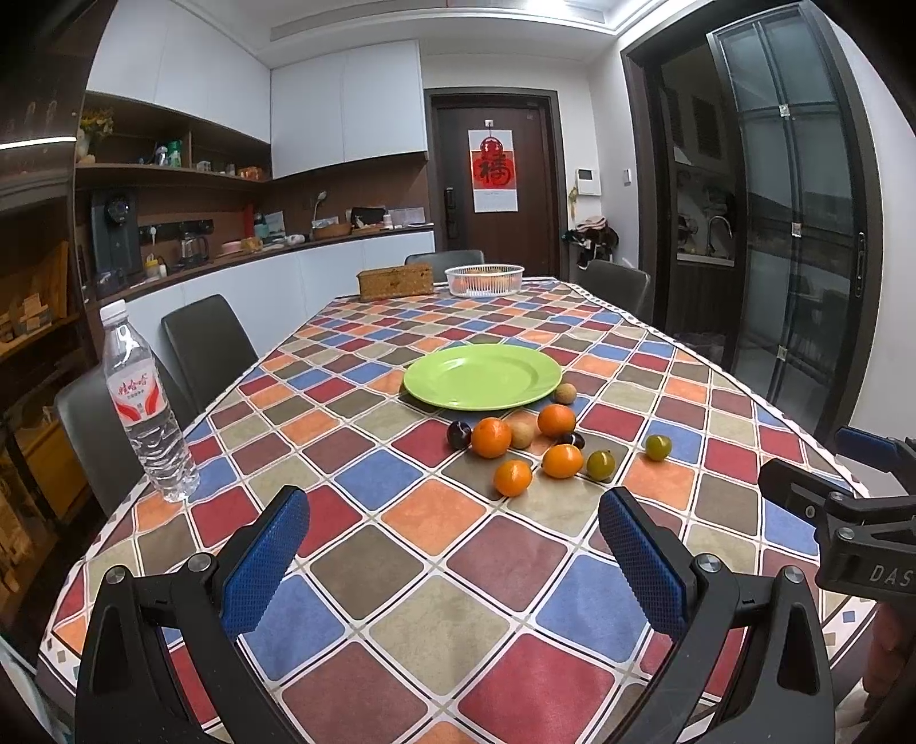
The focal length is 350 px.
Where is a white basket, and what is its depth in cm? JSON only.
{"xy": [481, 280], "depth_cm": 105.2}
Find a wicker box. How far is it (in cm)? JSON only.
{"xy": [411, 280], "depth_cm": 114.5}
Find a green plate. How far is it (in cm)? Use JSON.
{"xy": [475, 375], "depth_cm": 51.7}
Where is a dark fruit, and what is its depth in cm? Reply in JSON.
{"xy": [459, 430], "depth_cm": 35.6}
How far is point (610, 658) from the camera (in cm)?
14.9
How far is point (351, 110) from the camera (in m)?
1.612
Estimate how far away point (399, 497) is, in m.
0.304
